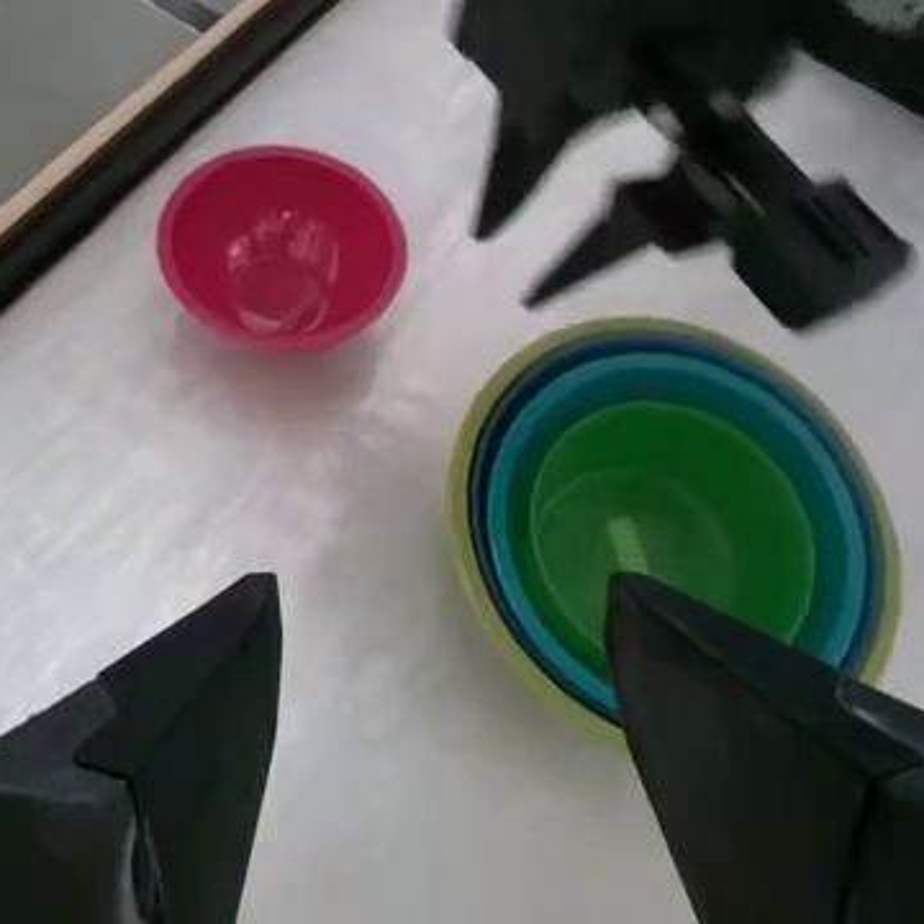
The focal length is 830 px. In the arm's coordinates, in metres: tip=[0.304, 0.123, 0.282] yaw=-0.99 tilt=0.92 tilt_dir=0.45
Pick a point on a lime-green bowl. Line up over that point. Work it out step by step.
Lime-green bowl: at (666, 524)
Where the gripper would land: (282, 865)
Gap right in the image ≈ 0.171 m
Gap up in the image ≈ 0.147 m
Image right, in the arm's axes = (cos(yaw), sin(yaw)) = (cos(-0.99), sin(-0.99)) = (0.549, -0.836)
Image up, in the arm's axes = (-sin(yaw), cos(yaw)) = (0.836, 0.549)
Move = gap right · image right + gap up · image up = 0.171 · (0.549, -0.836) + 0.147 · (0.836, 0.549) = (0.217, -0.062) m
Target = tip + move = (0.304, 0.123) + (0.217, -0.062) = (0.521, 0.061) m
Distance to move = √(0.217² + (-0.062)²) = 0.226 m
Lined up to begin with (within 0.02 m)? 0.226 ≥ 0.02, so no
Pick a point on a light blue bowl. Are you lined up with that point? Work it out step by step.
Light blue bowl: at (506, 524)
Where the gripper would land: (282, 865)
Gap right in the image ≈ 0.077 m
Gap up in the image ≈ 0.118 m
Image right, in the arm's axes = (cos(yaw), sin(yaw)) = (cos(-0.99), sin(-0.99)) = (0.549, -0.836)
Image up, in the arm's axes = (-sin(yaw), cos(yaw)) = (0.836, 0.549)
Move = gap right · image right + gap up · image up = 0.077 · (0.549, -0.836) + 0.118 · (0.836, 0.549) = (0.141, 0.000) m
Target = tip + move = (0.304, 0.123) + (0.141, 0.000) = (0.445, 0.123) m
Distance to move = √(0.141² + 0.000²) = 0.141 m
Lined up (within 0.02 m)? 0.141 ≥ 0.02, so no
